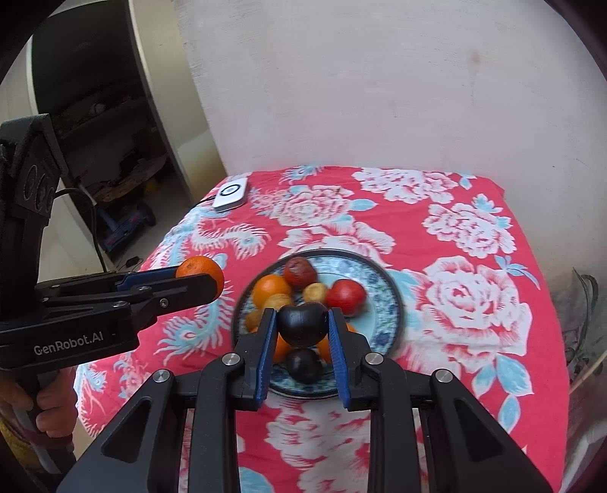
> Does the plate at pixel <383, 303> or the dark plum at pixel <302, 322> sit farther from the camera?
the plate
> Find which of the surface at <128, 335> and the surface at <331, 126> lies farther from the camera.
the surface at <331, 126>
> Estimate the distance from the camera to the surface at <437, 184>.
12.8 inches
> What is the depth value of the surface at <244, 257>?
11.2 inches
